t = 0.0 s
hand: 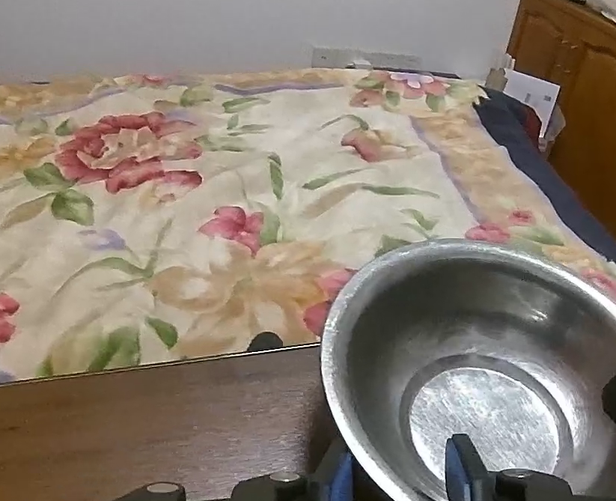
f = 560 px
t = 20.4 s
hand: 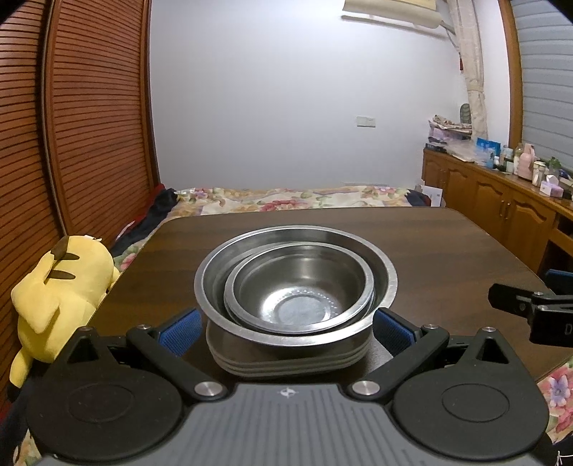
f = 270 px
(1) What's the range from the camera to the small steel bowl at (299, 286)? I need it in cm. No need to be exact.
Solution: 29
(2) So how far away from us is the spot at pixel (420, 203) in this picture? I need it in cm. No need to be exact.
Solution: 144
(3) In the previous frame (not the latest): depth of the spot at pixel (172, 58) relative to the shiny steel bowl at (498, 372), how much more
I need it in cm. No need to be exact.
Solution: 165
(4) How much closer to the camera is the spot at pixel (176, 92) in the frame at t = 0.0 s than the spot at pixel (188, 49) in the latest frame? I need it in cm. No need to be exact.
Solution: 60
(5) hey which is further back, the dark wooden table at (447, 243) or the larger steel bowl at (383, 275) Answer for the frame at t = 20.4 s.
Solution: dark wooden table
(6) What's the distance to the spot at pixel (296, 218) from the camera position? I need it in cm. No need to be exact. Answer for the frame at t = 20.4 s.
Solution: 53
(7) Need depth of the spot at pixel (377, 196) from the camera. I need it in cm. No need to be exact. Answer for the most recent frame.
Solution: 150
